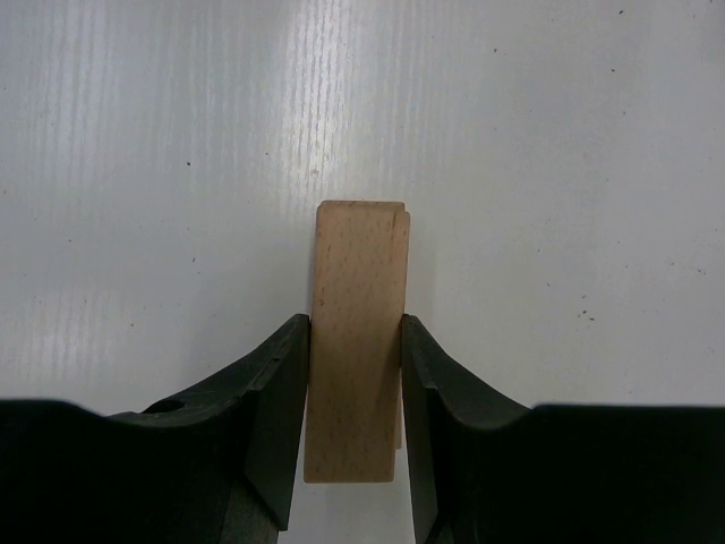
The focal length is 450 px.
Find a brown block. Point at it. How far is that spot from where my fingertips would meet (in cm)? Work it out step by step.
Where the fingertips would meet: pixel (355, 326), depth ≈ 14.9 cm
Brown block: pixel (360, 240), depth ≈ 14.2 cm
Forward = object depth - fingertip depth = 14.2 - 14.9 = -0.7 cm
Right of the fingertips ≈ 0.2 cm
Down from the fingertips ≈ -2.8 cm
Total distance = √(forward² + right² + down²) = √((-0.7)² + 0.2² + (-2.8)²) = 2.9 cm
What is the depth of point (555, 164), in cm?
19.6
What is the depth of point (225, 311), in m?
0.179
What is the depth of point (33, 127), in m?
0.164
